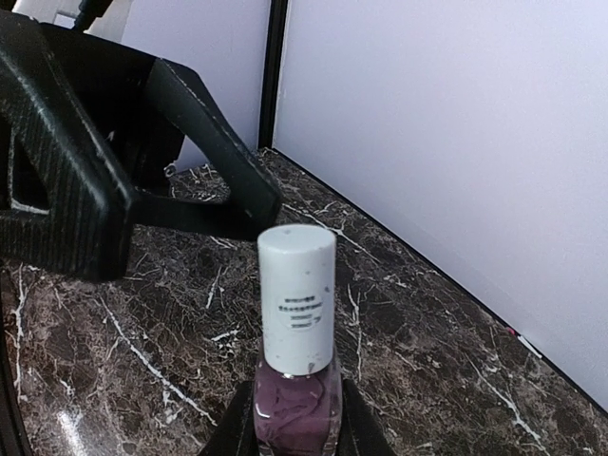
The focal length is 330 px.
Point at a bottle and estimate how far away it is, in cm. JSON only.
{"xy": [298, 379], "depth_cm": 6.9}
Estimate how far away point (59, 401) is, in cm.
30.2
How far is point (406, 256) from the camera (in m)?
0.603
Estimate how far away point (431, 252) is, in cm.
61.4
